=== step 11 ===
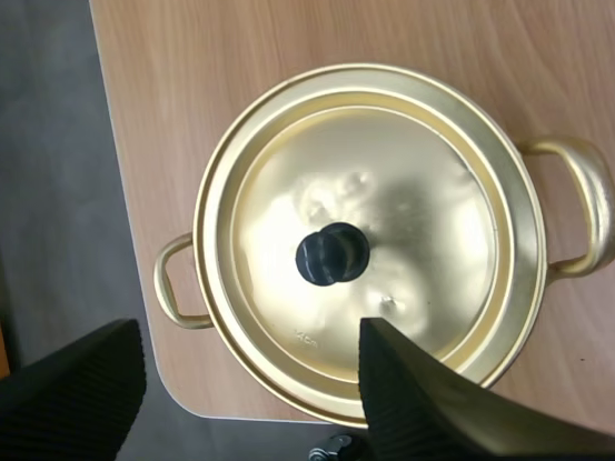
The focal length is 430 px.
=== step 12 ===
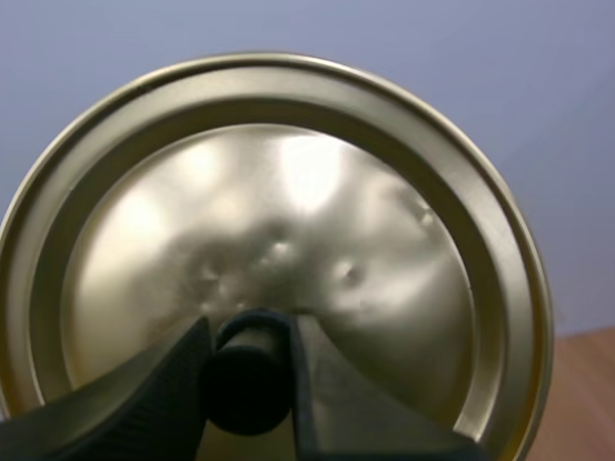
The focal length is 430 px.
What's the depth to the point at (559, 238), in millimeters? I'd estimate 525 millimeters.
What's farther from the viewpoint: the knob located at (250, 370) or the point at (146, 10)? That's the point at (146, 10).
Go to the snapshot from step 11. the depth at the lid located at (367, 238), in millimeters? The lid located at (367, 238) sits about 201 millimeters away.
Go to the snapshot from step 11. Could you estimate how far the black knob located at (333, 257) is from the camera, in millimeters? Maybe 178 millimeters.
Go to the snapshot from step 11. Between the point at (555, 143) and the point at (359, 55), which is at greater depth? The more distant is the point at (359, 55).
